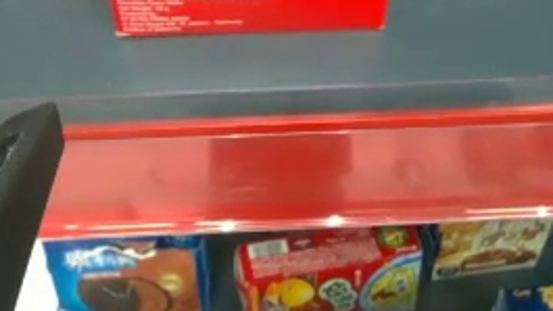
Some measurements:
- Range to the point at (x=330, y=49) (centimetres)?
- About 23.9 cm.
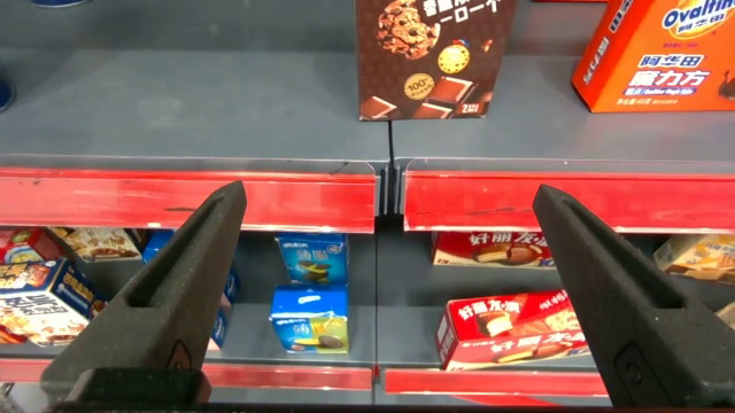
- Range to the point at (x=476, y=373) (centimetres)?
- About 53.7 cm.
